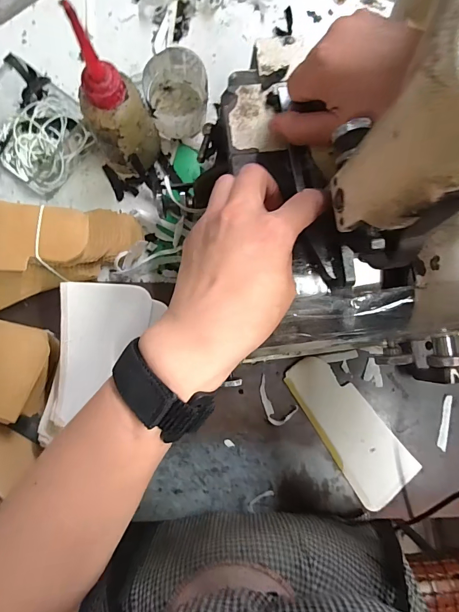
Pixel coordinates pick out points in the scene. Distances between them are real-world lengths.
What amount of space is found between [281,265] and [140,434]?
117mm

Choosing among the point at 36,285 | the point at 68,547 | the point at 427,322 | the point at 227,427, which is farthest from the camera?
the point at 227,427

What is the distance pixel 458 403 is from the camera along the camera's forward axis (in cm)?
40.2

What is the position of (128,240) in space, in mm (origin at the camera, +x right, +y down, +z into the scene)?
(-111, -71, 386)

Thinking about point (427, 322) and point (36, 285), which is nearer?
point (427, 322)

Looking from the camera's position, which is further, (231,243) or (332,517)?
(332,517)

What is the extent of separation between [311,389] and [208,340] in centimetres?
24.2

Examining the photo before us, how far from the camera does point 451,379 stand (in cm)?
35.5

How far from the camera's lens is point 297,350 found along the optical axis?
0.379 meters

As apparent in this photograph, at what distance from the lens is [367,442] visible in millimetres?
397

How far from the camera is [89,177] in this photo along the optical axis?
0.397m

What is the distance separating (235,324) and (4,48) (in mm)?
459

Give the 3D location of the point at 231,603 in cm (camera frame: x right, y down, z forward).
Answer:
(0.1, 16.9, 20.5)

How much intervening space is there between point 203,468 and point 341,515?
6.14 inches

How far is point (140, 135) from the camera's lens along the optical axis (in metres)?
0.340

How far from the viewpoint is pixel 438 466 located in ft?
1.305

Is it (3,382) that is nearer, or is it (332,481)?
(3,382)

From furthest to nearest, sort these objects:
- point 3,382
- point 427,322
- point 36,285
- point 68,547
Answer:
point 36,285, point 3,382, point 427,322, point 68,547

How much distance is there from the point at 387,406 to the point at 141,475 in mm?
303

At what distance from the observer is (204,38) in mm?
417

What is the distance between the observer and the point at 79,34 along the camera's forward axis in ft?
0.787

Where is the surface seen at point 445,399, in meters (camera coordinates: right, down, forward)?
(0.240, 0.105, 0.404)

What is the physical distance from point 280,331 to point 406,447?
244mm
